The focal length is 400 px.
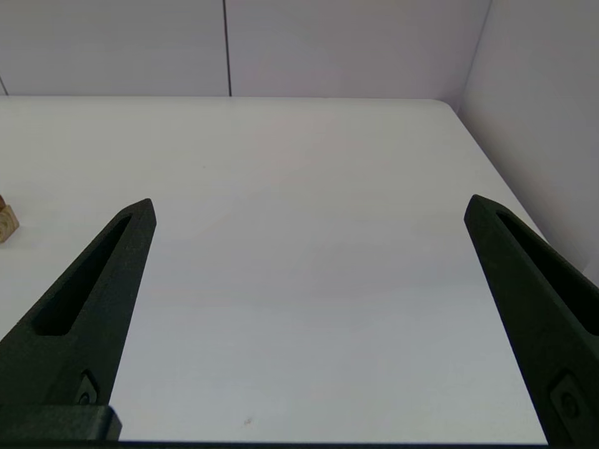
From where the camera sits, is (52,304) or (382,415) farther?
(382,415)

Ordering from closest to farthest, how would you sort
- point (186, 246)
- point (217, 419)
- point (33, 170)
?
point (217, 419) < point (186, 246) < point (33, 170)

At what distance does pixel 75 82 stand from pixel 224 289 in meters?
0.540

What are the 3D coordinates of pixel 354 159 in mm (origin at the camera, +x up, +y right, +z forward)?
(86, 71, 543)

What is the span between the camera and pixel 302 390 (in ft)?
0.950

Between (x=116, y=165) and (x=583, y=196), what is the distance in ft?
1.774

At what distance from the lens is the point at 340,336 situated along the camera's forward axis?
0.326 m

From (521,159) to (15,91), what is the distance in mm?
811

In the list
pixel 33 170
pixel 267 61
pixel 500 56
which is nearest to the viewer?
pixel 33 170

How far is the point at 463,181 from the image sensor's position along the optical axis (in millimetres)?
511

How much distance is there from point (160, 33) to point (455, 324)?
592mm

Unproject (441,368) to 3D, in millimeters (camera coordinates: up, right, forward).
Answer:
(-108, 106, 308)

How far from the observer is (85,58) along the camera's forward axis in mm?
643

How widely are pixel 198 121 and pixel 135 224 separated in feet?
1.793

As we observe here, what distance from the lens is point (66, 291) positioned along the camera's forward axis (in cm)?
8.4

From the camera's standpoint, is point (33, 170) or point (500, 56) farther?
point (500, 56)

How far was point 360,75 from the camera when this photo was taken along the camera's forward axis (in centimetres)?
68.2

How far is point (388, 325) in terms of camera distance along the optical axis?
1.106ft

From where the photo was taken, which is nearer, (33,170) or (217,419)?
(217,419)

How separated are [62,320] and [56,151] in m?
0.553

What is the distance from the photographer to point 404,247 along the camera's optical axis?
41.3 centimetres

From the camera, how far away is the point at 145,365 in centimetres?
29.7

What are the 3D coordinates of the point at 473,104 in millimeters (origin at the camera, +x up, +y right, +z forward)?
(195, 281, 673)
